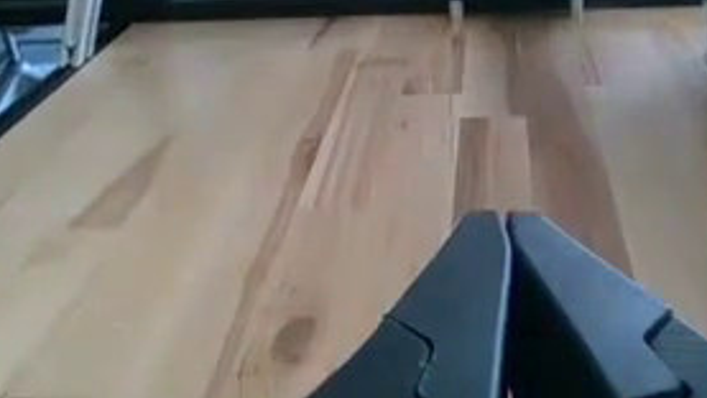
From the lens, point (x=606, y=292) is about 0.080 meters away.
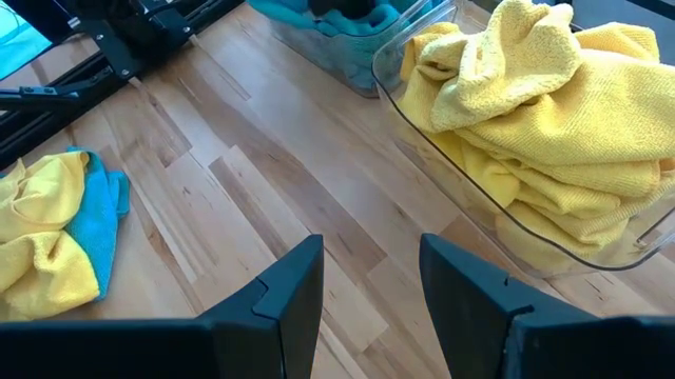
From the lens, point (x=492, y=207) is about 0.295 meters away.
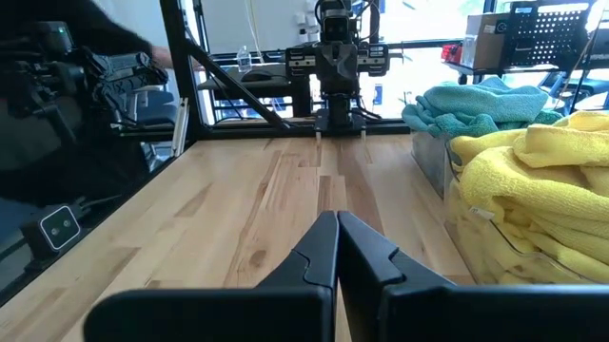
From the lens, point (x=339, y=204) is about 0.470 meters away.
